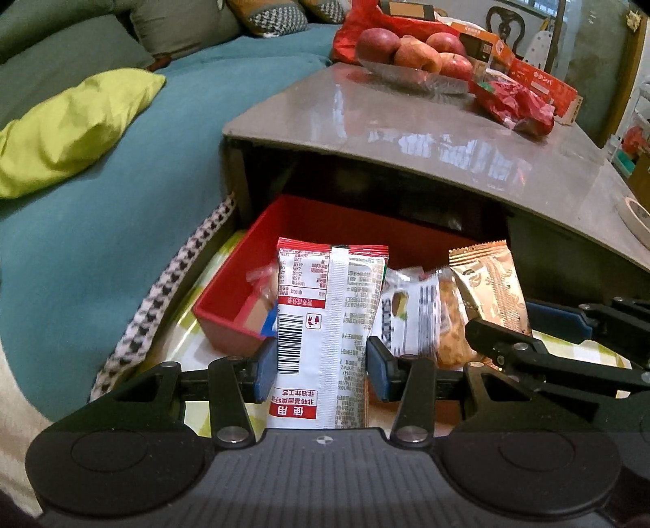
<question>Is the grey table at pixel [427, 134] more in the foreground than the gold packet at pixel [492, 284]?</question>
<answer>No</answer>
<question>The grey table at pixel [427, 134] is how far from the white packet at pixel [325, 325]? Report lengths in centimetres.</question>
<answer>Roughly 27.9 cm in a straight line.</answer>
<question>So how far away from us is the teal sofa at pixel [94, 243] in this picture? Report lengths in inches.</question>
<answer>Looks like 8.0 in.</answer>
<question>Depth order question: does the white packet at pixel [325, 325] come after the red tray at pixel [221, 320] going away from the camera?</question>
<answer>No</answer>
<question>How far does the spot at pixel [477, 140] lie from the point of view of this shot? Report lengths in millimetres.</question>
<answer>It's about 326 mm away.</answer>
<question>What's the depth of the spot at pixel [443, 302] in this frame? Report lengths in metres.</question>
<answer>It's 0.259 m away.</answer>
